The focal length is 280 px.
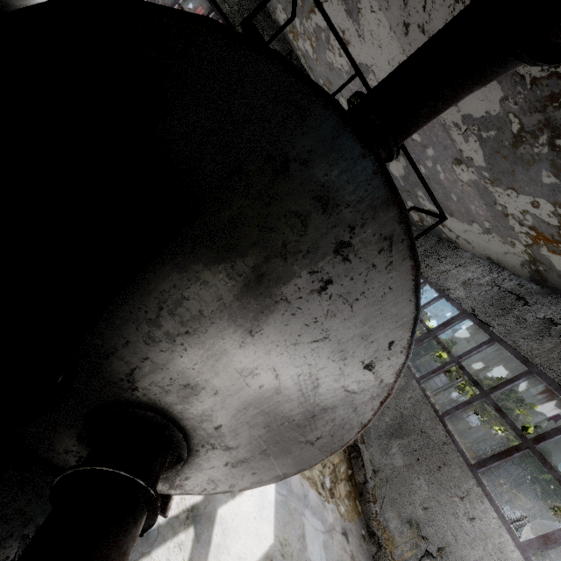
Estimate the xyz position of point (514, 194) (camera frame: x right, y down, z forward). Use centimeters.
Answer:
(523, -193, 628)

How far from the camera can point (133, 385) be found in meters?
2.16

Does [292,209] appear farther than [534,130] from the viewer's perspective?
No

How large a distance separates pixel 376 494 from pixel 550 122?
8102 millimetres

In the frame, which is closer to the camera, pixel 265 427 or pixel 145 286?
pixel 145 286

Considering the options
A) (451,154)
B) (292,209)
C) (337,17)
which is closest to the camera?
(292,209)

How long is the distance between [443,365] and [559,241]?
4070 mm

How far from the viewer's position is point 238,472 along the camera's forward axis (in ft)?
8.30

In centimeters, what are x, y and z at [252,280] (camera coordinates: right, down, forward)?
(-18, 0, 182)

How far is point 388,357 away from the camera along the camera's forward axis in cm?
203

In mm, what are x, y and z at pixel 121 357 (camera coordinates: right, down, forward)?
(-1170, 564, 2062)

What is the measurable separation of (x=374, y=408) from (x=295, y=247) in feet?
4.79

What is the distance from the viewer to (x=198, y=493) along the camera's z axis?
265 centimetres

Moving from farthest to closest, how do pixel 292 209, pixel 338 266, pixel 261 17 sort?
1. pixel 261 17
2. pixel 338 266
3. pixel 292 209

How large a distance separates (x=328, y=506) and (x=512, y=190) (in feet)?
25.6

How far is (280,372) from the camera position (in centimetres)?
210

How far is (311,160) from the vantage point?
5.06ft

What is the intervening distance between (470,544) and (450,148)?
8540mm

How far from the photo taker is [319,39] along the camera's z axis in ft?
33.1

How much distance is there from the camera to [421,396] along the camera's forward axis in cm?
775

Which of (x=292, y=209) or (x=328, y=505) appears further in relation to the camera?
(x=328, y=505)

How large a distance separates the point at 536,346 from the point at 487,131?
5.14 meters

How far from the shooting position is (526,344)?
696 centimetres
